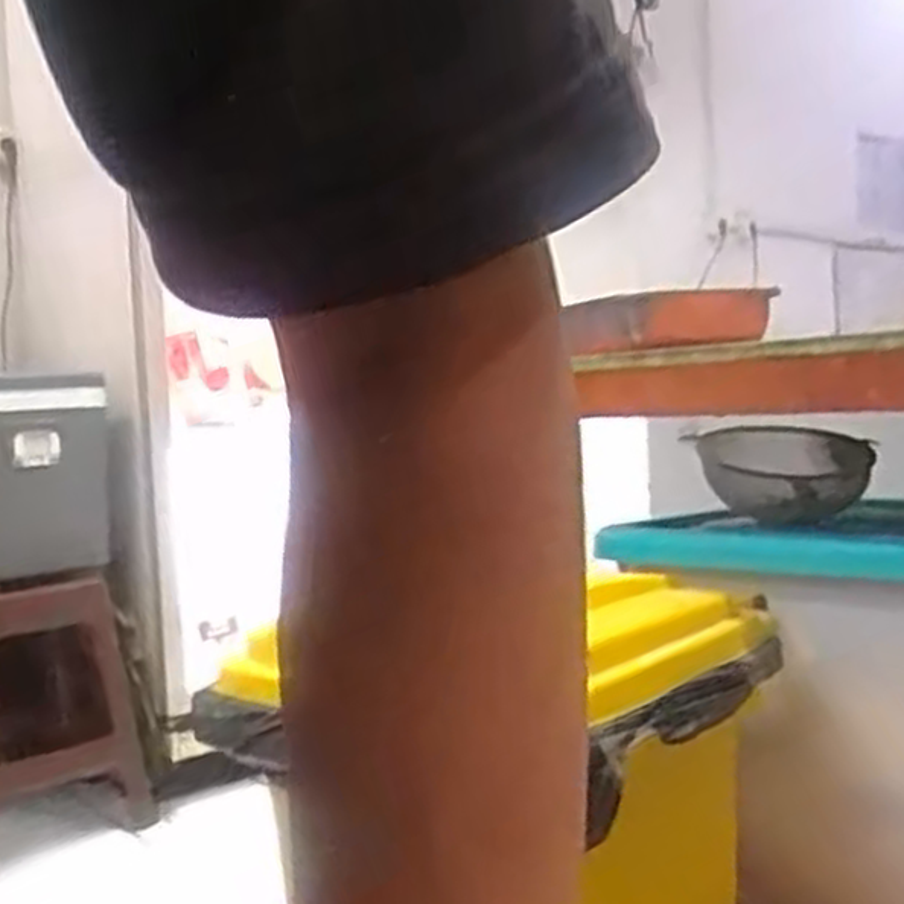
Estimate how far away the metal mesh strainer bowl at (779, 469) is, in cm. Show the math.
Edge pixels: (695, 450), (876, 450)
Physical span ≈ 21.5 cm
Span in pixels = 876 - 695 = 181 px
Focal length ≈ 1130 px
Distance = focal length × physical span / span in pixels = 1130 × 21.5 / 181 = 134.2 cm
